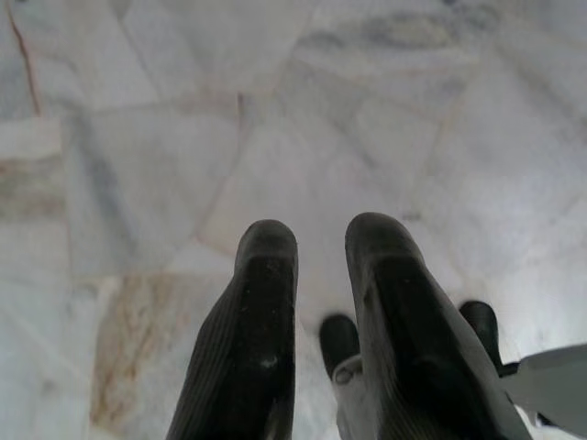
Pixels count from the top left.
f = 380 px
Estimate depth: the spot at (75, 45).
74.2 cm
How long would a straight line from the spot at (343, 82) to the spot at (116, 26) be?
47.4 cm
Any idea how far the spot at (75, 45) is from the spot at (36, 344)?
58.1 cm
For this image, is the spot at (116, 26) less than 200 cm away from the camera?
Yes
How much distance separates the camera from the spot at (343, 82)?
67.9 cm
